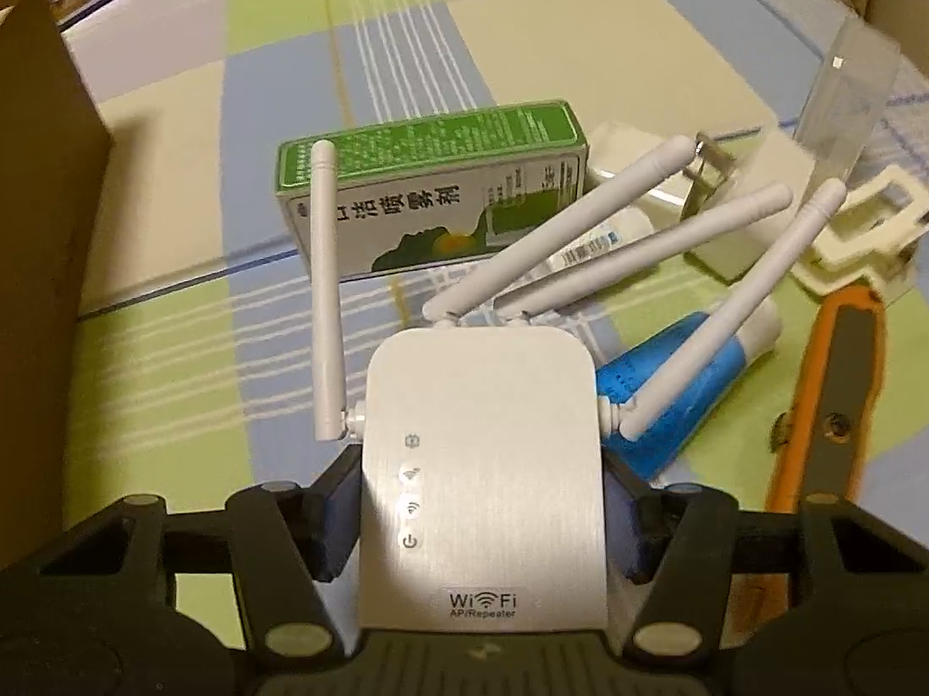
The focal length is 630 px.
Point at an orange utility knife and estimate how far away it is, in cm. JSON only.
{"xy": [829, 404], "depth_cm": 19.7}
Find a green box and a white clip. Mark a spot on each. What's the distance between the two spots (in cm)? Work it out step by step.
Green box: pixel (433, 184), depth ~ 22.5 cm
White clip: pixel (864, 242), depth ~ 22.8 cm
Gap across the image ~ 17.7 cm
Depth gap = 22.8 - 22.5 = 0.3 cm
Straight-line distance = sqrt(gap across the image**2 + depth gap**2) = sqrt(17.7**2 + 0.3**2) = 17.7 cm
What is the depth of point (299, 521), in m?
0.100
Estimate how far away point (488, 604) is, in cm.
11.9
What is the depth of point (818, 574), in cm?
6.7
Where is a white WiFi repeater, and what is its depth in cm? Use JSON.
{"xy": [481, 471], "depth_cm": 13.2}
